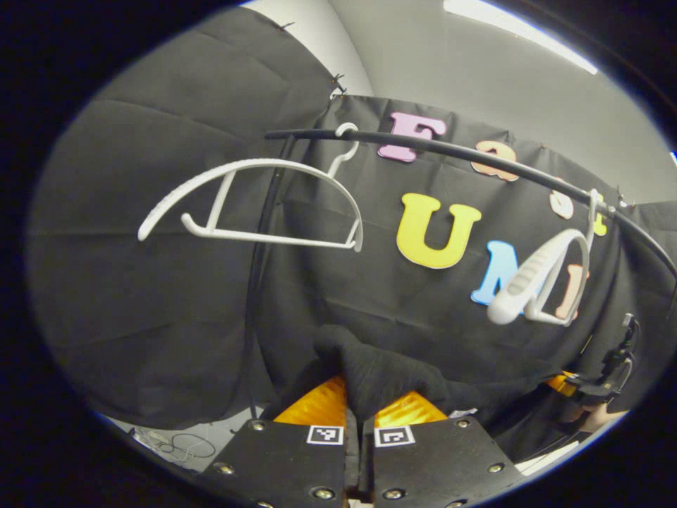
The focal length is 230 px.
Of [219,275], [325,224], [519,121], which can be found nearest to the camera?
[219,275]

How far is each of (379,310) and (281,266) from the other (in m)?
0.459

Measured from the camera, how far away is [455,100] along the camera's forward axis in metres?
1.742

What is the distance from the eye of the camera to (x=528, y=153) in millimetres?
695

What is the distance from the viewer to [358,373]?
96 mm

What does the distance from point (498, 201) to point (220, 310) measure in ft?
4.139

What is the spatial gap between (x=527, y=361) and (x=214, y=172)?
122.6 cm

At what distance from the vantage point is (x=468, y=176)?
2.657 feet

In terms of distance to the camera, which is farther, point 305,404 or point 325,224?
point 325,224

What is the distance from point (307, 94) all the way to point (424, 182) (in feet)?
2.562

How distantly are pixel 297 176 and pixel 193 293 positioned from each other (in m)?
0.715

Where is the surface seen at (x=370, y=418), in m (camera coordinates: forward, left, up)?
(0.072, -0.011, -0.081)

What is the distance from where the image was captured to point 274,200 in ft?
1.110

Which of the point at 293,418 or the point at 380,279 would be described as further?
the point at 380,279

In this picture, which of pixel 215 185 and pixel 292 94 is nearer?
pixel 215 185

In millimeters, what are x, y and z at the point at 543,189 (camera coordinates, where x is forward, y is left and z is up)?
(653, -909, 343)

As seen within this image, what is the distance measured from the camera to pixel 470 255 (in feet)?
2.481

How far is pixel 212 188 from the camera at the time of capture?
0.658m

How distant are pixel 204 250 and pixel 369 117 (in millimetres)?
1046

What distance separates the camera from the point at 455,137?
2.765 ft

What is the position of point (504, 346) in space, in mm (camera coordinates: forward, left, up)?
(663, -672, -438)

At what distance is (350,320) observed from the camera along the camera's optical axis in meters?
0.876

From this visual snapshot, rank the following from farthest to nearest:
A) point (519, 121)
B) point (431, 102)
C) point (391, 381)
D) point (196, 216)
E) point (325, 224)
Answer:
point (431, 102) → point (519, 121) → point (325, 224) → point (196, 216) → point (391, 381)
